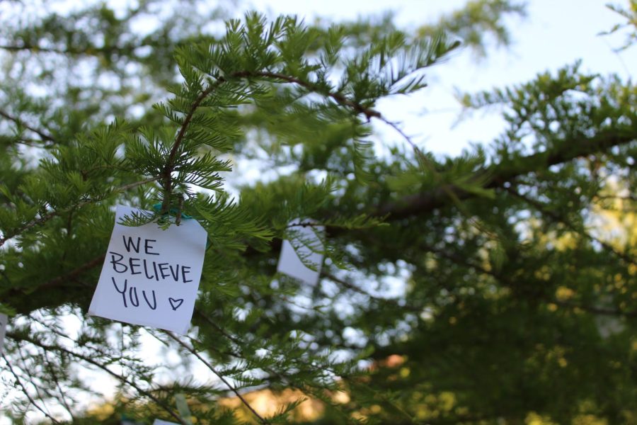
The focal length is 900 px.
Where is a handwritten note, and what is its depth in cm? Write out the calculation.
Location: (151, 273)
Edges: (119, 320), (189, 219)
Apparent size = √((189 − 119)² + (320 − 219)²) = 123 px
Real size ≈ 11.0 cm
Distance = focal length × real size ÷ apparent size = 900 × 11.0 ÷ 123 = 80.5 cm
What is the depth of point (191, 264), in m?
0.814
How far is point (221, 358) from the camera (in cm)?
91.3
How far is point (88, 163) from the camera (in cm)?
76.7
